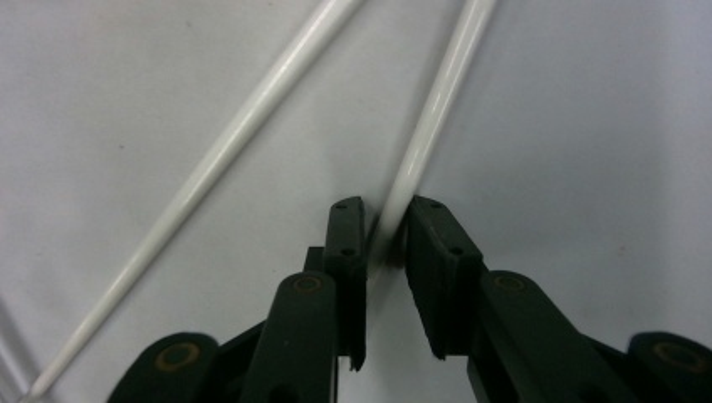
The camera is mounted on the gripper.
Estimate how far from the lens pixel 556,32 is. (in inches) 3.7 in
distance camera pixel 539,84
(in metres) 0.098 m
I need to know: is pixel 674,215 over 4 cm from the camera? Yes
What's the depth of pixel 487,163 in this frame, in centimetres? 10.4 cm
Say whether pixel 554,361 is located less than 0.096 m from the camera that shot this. Yes
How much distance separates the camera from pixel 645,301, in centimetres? 11.3 cm
